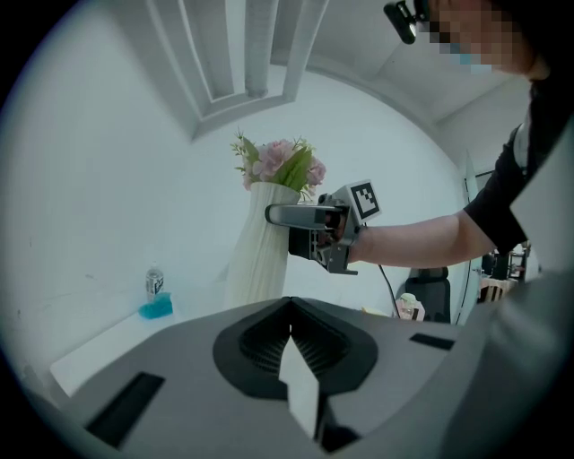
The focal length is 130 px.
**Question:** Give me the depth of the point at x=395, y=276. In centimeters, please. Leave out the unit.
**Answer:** 72

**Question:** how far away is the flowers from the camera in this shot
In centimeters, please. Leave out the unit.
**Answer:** 17

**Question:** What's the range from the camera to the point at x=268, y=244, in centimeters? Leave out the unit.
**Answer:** 18

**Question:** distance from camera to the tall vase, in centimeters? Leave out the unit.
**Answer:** 18

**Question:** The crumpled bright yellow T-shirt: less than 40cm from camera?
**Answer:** Not in this picture.

